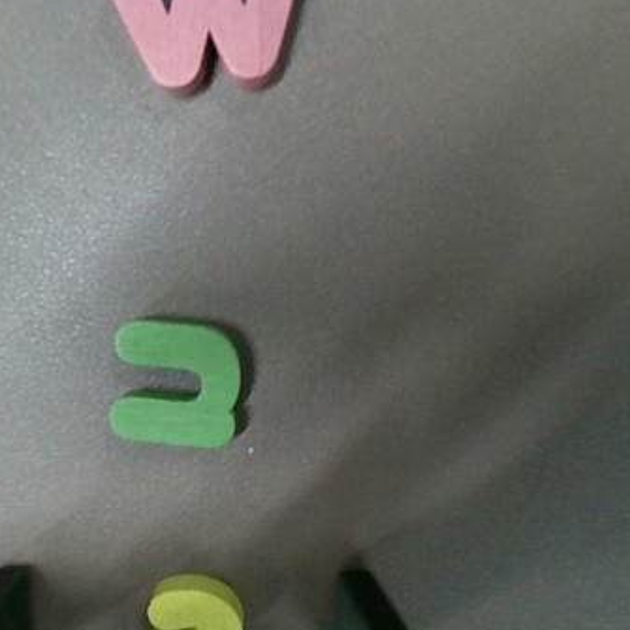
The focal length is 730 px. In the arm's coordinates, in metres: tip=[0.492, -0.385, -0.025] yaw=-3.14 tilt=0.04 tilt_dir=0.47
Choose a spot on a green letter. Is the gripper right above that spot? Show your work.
Green letter: pixel (217, 373)
Spot straight below the gripper: (183, 596)
Error right in the picture ≈ 0.010 m
Error up in the picture ≈ 0.055 m
Picture right, in the arm's axes = (cos(yaw), sin(yaw)) = (cos(-3.14), sin(-3.14)) = (-1.000, -0.002)
Picture up, in the arm's axes = (-sin(yaw), cos(yaw)) = (0.002, -1.000)
Move = error right · picture right + error up · picture up = 0.010 · (-1.000, -0.002) + 0.055 · (0.002, -1.000) = (-0.010, -0.055) m
New position = tip + move = (0.492, -0.385) + (-0.010, -0.055) = (0.482, -0.440) m
Distance to move = √((-0.010)² + (-0.055)²) = 0.056 m
Lined up (within 0.02 m)? 0.056 ≥ 0.02, so no
